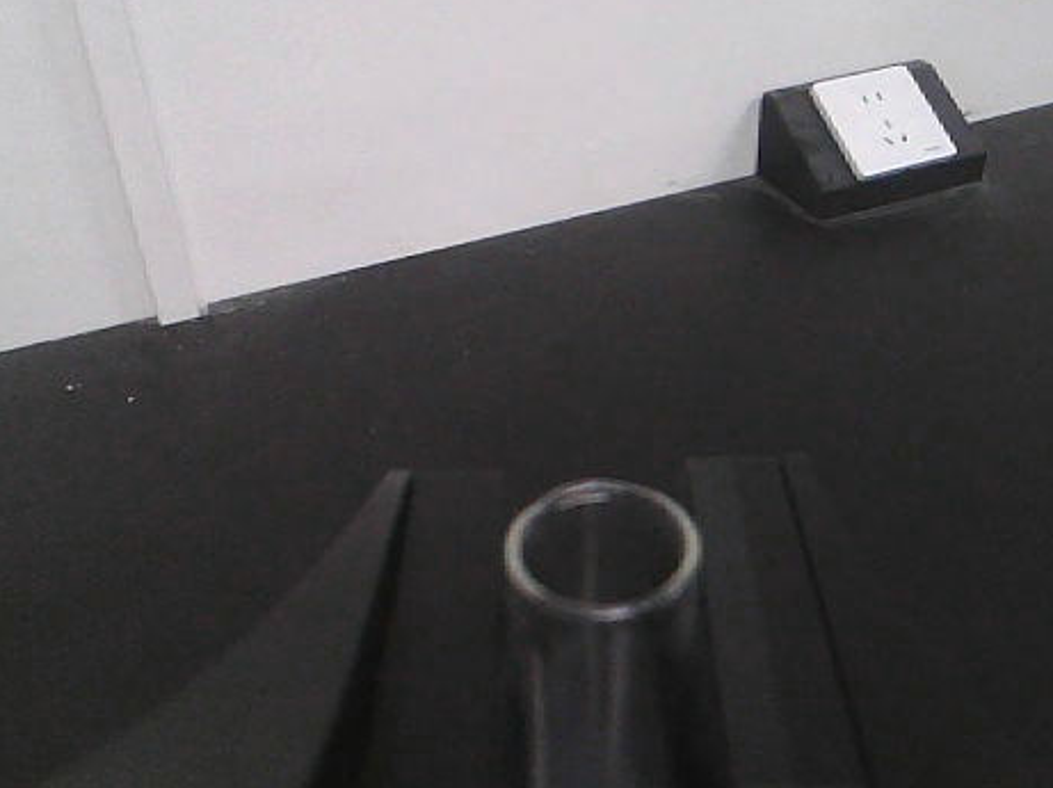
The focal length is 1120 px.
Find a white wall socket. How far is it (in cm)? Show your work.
Position in the image: (887, 131)
Opposite edges: (856, 73), (908, 165)
Size in the image = √((908 - 856)² + (165 - 73)²) = 106 px
True size ≈ 8.3 cm
Distance from the camera = focal length × true size / size in the image = 1120 × 8.3 / 106 = 87.7 cm
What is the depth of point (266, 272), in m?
0.740
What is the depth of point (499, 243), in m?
0.792
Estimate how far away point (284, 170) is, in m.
0.712
